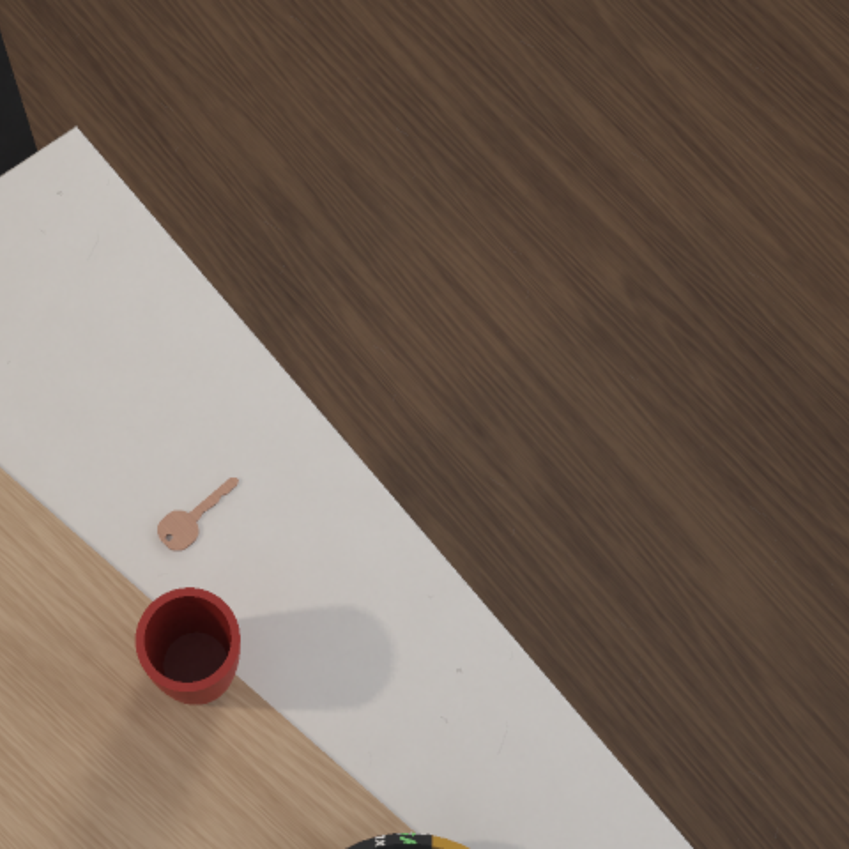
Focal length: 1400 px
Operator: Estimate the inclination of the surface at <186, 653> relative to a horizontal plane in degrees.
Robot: Approximately 0 degrees
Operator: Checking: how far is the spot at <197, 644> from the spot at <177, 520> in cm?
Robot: Approximately 6.8 cm
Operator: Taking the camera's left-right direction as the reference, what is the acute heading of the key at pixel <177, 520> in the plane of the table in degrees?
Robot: Approximately 44 degrees
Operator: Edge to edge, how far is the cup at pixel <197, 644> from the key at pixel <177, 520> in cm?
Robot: Approximately 4.2 cm
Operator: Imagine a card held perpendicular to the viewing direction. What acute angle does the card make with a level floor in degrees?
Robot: Approximately 20 degrees
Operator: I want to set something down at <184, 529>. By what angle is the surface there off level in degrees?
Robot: Approximately 1 degree
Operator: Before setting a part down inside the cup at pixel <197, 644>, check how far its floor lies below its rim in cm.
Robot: Approximately 7.1 cm
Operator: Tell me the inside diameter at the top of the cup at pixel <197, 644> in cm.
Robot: Approximately 4.1 cm
